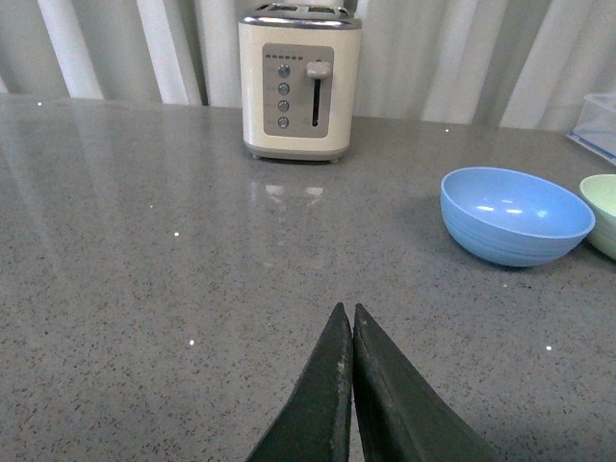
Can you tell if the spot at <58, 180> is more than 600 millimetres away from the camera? no
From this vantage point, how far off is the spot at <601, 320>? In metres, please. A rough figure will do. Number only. 0.31
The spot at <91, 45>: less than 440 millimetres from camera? no
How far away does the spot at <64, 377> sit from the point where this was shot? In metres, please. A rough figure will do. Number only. 0.24
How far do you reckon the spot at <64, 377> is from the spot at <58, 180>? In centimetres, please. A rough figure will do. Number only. 33
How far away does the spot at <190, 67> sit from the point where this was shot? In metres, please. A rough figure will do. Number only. 0.73
